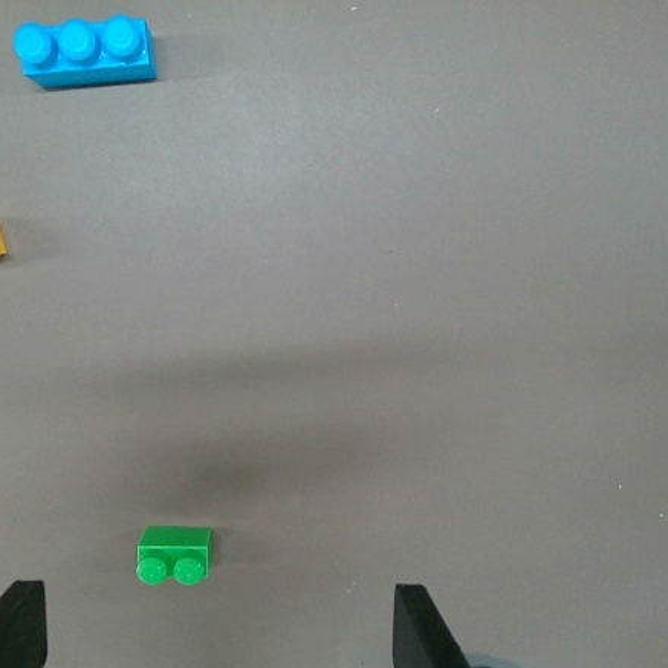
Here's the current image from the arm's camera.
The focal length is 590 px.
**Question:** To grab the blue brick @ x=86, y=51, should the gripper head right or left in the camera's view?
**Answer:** left

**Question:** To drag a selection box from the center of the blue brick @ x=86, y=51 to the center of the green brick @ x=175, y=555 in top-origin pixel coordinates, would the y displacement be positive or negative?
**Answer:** positive

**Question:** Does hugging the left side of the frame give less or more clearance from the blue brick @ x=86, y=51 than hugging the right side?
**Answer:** less

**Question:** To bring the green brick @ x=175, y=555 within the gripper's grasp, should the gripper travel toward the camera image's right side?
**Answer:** no

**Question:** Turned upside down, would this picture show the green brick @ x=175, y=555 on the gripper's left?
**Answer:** no

